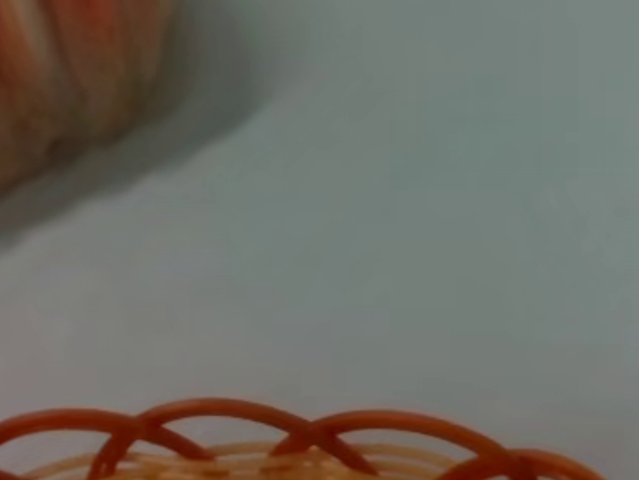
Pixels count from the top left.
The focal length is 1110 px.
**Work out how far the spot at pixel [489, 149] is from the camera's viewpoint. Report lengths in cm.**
24.1 cm

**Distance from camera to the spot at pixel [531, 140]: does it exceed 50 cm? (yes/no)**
no

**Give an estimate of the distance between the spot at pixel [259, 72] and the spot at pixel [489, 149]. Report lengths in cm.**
5.9 cm

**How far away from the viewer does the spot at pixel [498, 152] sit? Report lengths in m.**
0.241 m

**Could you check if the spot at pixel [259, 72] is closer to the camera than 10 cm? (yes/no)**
no

